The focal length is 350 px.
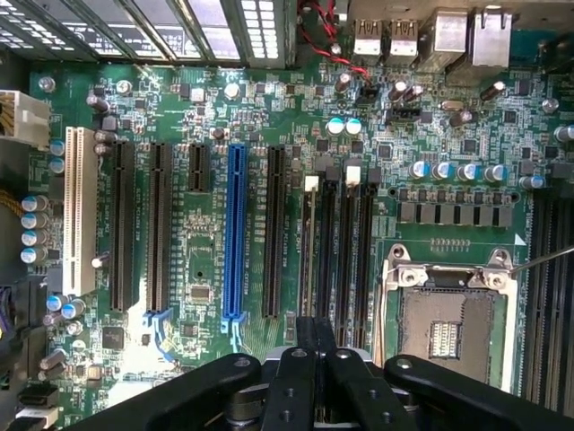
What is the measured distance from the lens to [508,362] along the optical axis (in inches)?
7.57

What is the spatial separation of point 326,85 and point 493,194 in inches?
4.25

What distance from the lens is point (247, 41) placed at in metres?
0.159

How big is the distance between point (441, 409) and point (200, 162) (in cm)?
14.8

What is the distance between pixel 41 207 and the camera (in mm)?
188

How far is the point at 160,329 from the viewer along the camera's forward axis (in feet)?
0.603

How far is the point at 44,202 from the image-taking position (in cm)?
19.0

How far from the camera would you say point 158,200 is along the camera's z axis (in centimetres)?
18.5

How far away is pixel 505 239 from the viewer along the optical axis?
0.624ft

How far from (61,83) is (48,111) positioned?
1.7 cm

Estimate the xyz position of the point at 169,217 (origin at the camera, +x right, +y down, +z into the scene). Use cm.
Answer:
(-6.3, -0.1, 19.1)

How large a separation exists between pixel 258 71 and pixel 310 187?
0.069m

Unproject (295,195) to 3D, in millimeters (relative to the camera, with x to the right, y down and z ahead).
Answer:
(5, -13, 191)

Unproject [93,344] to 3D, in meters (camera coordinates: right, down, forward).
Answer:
(-0.108, 0.070, 0.195)

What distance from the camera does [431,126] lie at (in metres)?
0.189

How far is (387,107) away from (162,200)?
0.129 meters

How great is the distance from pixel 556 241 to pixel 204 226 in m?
0.189

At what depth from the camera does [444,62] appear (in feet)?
0.569
